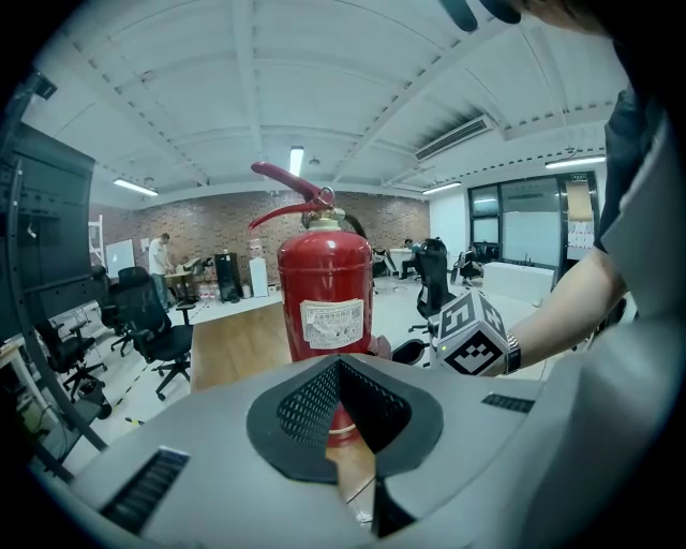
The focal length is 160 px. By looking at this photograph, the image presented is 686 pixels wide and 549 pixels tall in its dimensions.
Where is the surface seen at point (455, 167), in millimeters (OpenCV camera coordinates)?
(2908, -2479, 3121)

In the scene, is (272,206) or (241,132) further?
(272,206)

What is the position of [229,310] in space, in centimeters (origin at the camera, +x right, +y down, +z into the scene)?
(-201.3, 80.4, 265.3)

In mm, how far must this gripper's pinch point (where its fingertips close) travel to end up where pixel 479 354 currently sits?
153

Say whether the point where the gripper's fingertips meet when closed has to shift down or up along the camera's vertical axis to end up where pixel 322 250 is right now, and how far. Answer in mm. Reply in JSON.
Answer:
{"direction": "up", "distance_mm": 71}

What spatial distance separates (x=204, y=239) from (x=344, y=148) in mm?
3651

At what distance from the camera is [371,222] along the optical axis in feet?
14.418

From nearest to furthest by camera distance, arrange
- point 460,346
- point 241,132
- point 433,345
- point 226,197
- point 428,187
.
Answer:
1. point 460,346
2. point 433,345
3. point 241,132
4. point 226,197
5. point 428,187

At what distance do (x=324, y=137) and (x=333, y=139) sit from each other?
180mm

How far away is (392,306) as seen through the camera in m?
2.613

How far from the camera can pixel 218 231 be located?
10.541 feet

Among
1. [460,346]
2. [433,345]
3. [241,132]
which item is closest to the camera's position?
[460,346]

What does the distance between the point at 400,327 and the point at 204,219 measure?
4506 mm

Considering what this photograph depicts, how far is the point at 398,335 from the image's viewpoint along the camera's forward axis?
1782mm

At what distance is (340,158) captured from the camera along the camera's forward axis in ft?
10.080

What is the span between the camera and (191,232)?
2992mm

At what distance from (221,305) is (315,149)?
3.636 meters

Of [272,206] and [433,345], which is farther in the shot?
[272,206]

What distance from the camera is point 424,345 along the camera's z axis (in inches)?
8.75

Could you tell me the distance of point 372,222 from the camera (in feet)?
14.440

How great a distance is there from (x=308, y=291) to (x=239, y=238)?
3.985m

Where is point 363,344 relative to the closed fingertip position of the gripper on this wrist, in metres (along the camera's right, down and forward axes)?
(0.027, 0.052, 0.096)

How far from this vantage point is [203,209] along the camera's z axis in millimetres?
3038

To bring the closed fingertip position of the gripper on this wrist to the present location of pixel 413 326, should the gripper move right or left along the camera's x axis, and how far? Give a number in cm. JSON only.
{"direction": "right", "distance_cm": 90.2}

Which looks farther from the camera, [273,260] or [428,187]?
[428,187]

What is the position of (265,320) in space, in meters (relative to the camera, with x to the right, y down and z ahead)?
(-0.388, 0.282, 0.803)

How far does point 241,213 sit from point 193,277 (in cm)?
180.2
